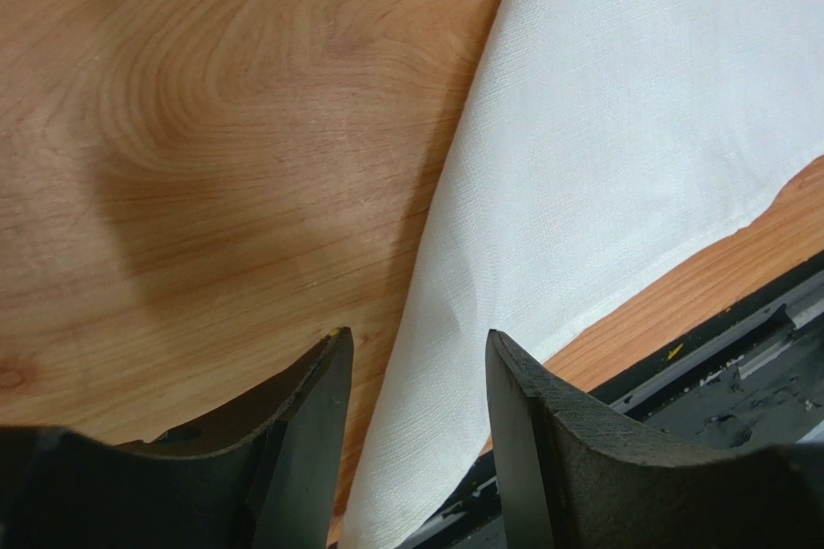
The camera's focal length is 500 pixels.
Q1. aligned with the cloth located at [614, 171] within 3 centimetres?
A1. No

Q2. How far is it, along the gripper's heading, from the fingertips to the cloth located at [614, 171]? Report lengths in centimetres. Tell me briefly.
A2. 8.5 centimetres in the pointing direction.

